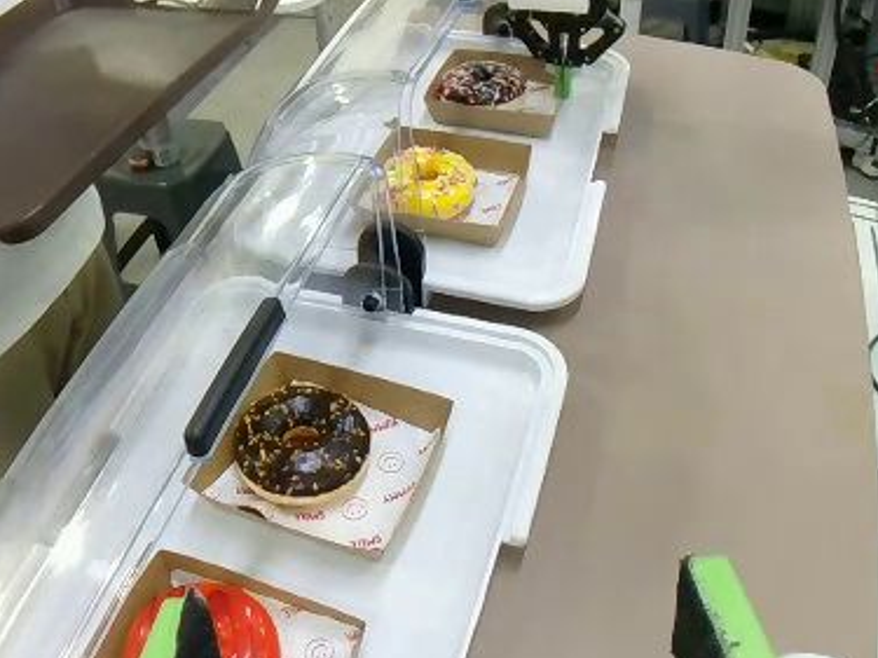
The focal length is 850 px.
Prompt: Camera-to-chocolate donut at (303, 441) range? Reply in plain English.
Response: The range from the camera to the chocolate donut at (303, 441) is 56 centimetres.

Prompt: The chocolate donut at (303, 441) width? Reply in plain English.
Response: To grasp the chocolate donut at (303, 441), the gripper must open about 9 centimetres.

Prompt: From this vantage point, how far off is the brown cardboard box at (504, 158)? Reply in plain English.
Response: The range from the camera to the brown cardboard box at (504, 158) is 80 centimetres.

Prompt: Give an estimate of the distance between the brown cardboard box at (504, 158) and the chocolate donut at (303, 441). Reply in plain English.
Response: The chocolate donut at (303, 441) lies at a distance from the brown cardboard box at (504, 158) of about 38 centimetres.

